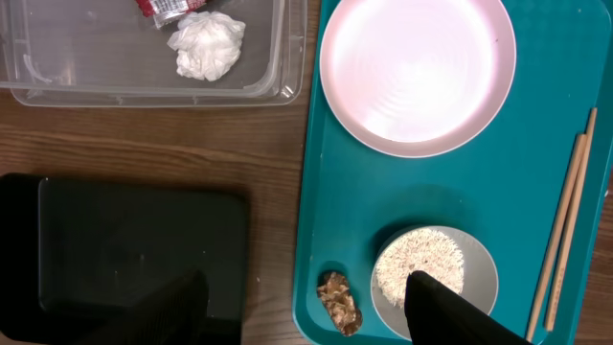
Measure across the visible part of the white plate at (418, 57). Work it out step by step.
True span ≈ 18.6 cm
Opposite edges: (321, 78), (511, 78)
Span in the image = 511 - 321 = 190 px
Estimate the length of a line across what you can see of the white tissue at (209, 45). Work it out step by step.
True span ≈ 7.1 cm
Opposite edges: (170, 37), (240, 52)
Span in the image = √((240 - 170)² + (52 - 37)²) = 72 px
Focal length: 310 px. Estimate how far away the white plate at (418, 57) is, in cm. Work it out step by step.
Depth = focal length · true span / span in the image = 310 · 18.6 / 190 = 30.3 cm
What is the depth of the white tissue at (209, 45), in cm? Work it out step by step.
Depth = focal length · true span / span in the image = 310 · 7.1 / 72 = 30.6 cm
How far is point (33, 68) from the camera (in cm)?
34.3
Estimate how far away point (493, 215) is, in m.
0.332
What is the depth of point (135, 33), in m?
0.333
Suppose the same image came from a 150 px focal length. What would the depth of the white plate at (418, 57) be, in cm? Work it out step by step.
Depth = focal length · true span / span in the image = 150 · 18.6 / 190 = 14.7 cm
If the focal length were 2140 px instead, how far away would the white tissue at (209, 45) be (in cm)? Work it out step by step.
Depth = focal length · true span / span in the image = 2140 · 7.1 / 72 = 211.0 cm
